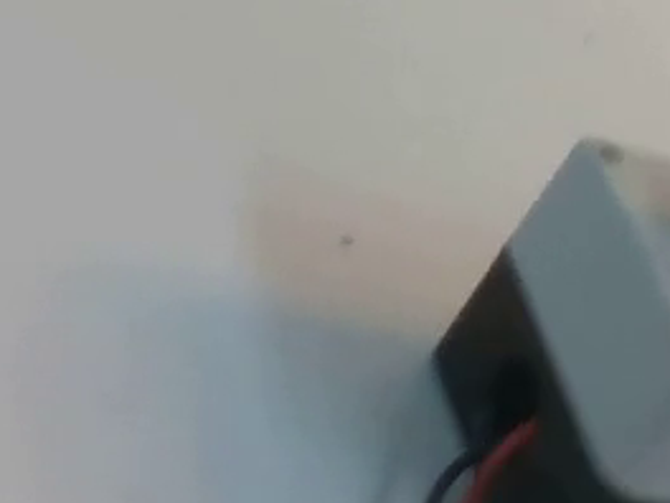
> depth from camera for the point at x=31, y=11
Roughly 39.3 centimeters.
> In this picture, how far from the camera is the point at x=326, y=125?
Roughly 41.2 centimeters.
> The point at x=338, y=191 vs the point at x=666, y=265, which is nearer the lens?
The point at x=666, y=265.
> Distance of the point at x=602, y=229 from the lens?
Roughly 31.3 centimeters.
